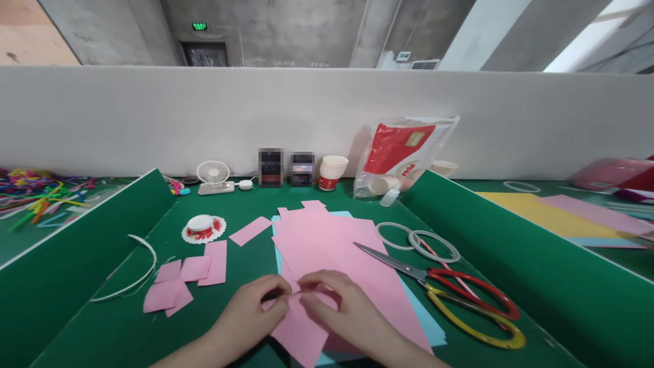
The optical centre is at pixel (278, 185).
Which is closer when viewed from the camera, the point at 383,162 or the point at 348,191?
the point at 383,162

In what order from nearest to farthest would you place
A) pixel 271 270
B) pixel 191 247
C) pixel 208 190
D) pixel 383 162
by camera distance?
1. pixel 271 270
2. pixel 191 247
3. pixel 383 162
4. pixel 208 190

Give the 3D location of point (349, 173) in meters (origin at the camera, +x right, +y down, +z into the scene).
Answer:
(0.269, -0.063, 0.626)

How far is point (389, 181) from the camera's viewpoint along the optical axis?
495 millimetres

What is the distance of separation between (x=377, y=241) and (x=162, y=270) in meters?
0.45

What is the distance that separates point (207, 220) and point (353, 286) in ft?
1.04

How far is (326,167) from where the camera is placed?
0.49 metres

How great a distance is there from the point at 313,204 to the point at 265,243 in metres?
0.21

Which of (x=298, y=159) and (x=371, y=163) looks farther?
(x=298, y=159)

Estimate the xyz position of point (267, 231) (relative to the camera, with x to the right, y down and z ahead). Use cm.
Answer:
(-2.6, 14.4, 39.0)

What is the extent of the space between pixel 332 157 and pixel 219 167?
0.34m

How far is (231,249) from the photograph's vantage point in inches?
13.76

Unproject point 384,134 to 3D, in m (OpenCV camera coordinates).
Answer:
(0.245, -0.158, 0.384)

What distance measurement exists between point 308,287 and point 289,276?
61 millimetres

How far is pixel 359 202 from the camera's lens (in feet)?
1.66

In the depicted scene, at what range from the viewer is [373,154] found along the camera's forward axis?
42.0cm

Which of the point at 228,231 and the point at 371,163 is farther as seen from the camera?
the point at 371,163

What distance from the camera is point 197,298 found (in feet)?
0.87

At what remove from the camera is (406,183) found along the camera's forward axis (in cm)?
52.9

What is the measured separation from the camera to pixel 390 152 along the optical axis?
403mm

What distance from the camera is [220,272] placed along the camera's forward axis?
11.83 inches

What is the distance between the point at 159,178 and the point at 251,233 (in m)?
0.30

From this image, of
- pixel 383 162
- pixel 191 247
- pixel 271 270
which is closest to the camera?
pixel 271 270
